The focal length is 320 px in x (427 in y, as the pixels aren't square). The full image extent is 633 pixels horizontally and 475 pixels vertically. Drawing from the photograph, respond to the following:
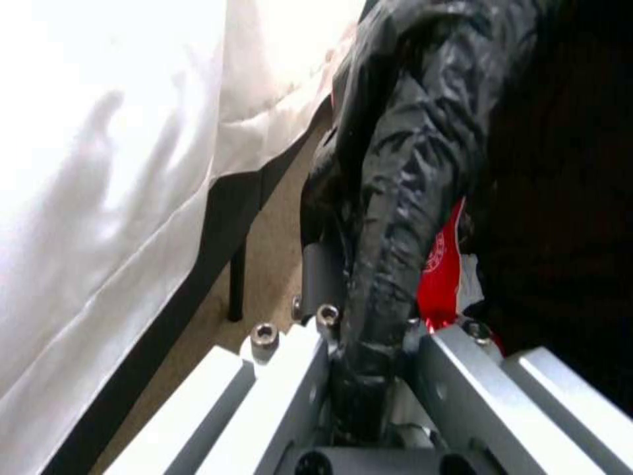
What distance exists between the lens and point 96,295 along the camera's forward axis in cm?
13.6

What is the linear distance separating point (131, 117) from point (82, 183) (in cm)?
2.4

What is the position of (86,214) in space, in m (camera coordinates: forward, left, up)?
(0.111, 0.079, 0.005)

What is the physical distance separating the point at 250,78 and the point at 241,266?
360 mm

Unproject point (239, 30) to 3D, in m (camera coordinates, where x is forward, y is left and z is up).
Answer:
(0.168, 0.040, 0.080)

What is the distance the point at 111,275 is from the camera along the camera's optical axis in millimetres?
137

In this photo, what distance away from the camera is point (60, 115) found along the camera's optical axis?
0.092 metres

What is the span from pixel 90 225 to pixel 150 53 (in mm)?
51

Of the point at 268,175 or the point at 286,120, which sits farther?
the point at 268,175

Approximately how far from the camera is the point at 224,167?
23.5cm

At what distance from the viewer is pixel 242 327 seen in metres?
0.580

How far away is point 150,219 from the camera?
0.462 feet

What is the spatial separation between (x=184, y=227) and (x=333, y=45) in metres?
0.211

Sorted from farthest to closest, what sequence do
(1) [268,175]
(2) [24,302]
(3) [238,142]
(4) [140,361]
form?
(1) [268,175], (4) [140,361], (3) [238,142], (2) [24,302]

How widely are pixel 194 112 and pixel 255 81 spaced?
69mm

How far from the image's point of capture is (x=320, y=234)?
0.138m

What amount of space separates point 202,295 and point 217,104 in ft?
0.742

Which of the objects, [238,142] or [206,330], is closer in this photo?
[238,142]

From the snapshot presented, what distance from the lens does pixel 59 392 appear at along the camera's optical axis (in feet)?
0.442

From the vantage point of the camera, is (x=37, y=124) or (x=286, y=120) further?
(x=286, y=120)

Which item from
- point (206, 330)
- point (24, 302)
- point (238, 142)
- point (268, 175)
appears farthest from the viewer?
point (206, 330)

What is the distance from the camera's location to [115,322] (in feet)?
0.492

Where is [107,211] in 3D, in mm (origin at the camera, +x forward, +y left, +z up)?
(118, 76, 7)
